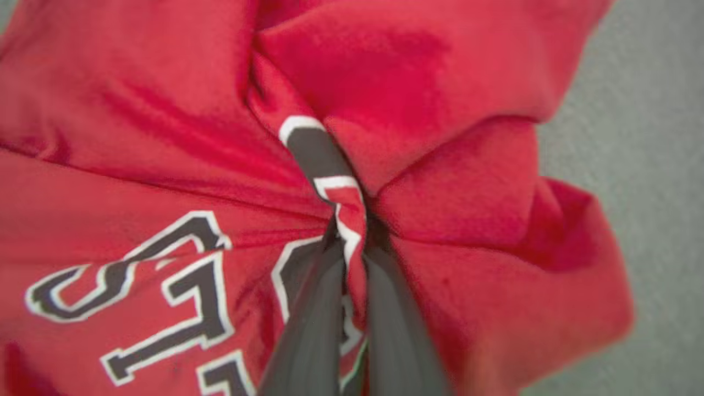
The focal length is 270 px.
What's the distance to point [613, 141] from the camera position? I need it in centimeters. Approx. 10.4 centimeters
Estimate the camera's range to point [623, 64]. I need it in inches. Approx. 4.1 inches
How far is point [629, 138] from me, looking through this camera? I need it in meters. Approx. 0.106 meters
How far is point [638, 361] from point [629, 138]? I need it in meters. Approx. 0.100 meters
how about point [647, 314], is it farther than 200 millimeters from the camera Nope
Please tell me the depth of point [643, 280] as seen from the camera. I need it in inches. Approx. 4.3 inches
